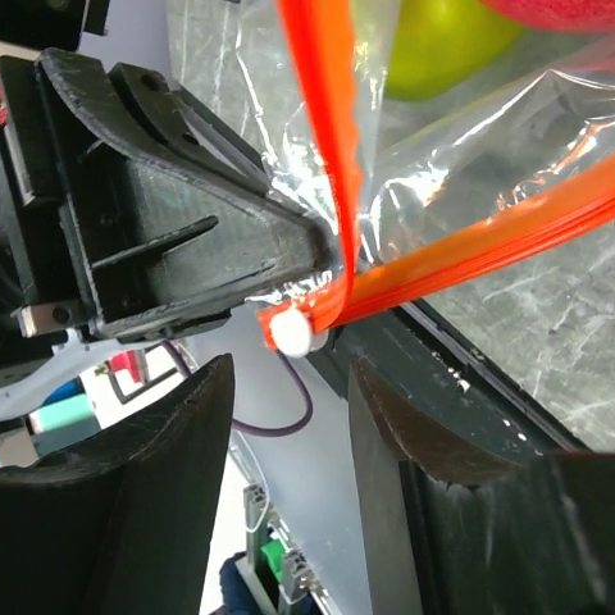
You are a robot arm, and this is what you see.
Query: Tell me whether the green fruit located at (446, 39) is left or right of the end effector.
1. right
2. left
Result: 1
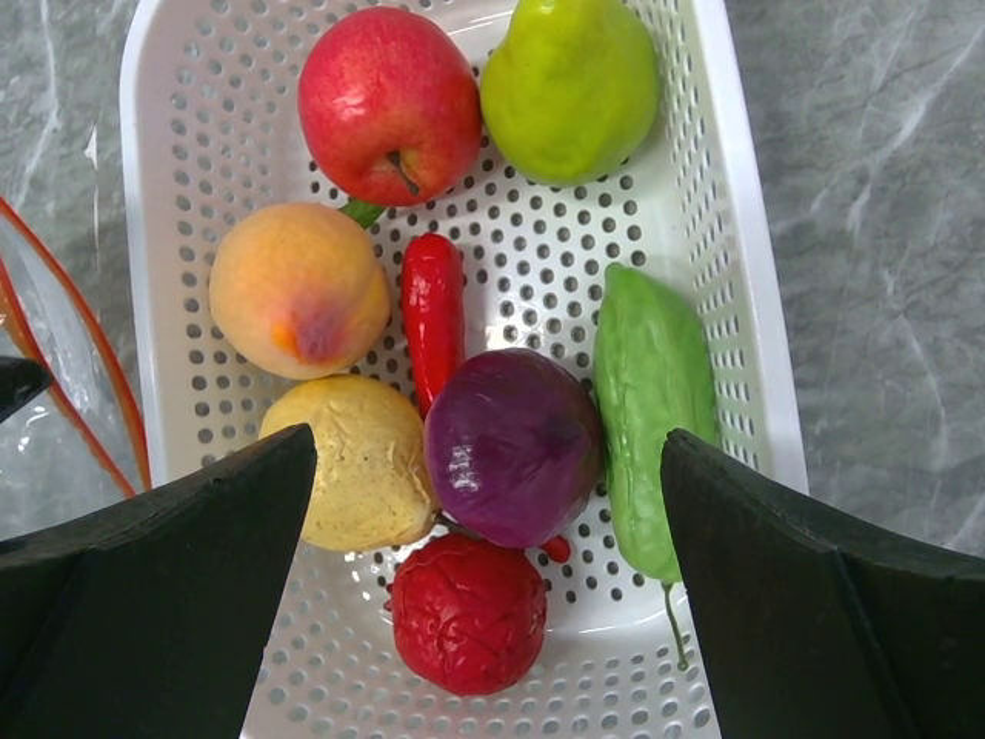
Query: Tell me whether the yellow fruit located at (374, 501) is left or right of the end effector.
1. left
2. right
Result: 1
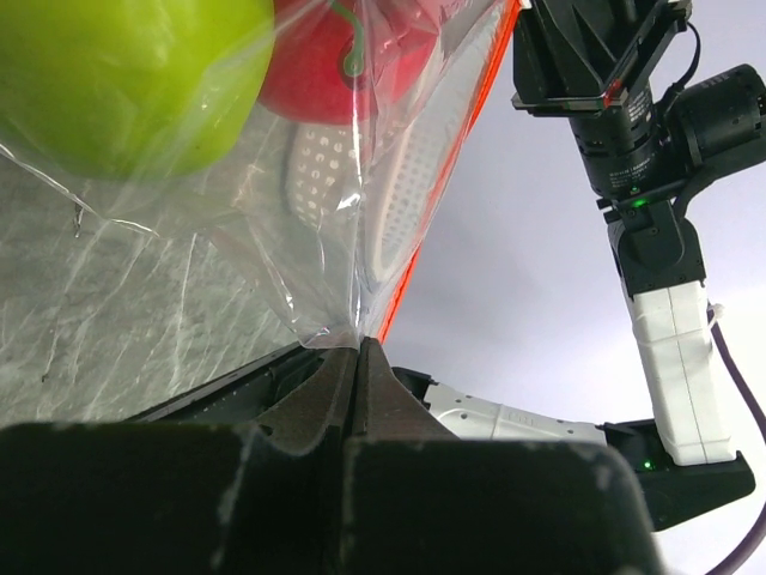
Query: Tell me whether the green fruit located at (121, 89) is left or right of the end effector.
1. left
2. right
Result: 1
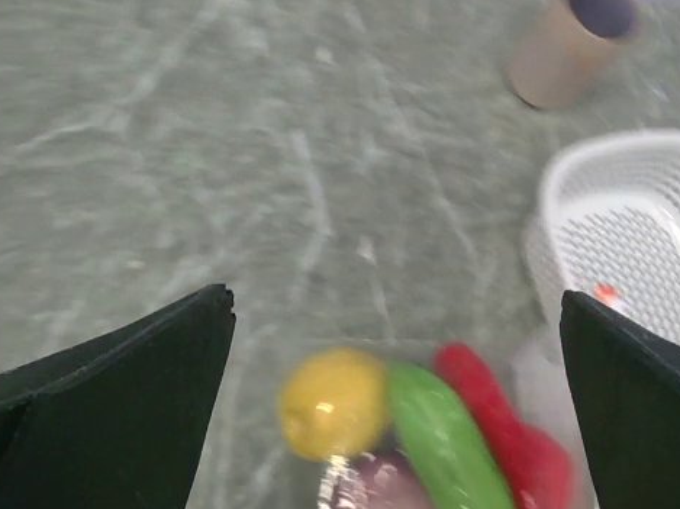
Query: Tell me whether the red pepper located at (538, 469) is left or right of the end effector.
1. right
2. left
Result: 1
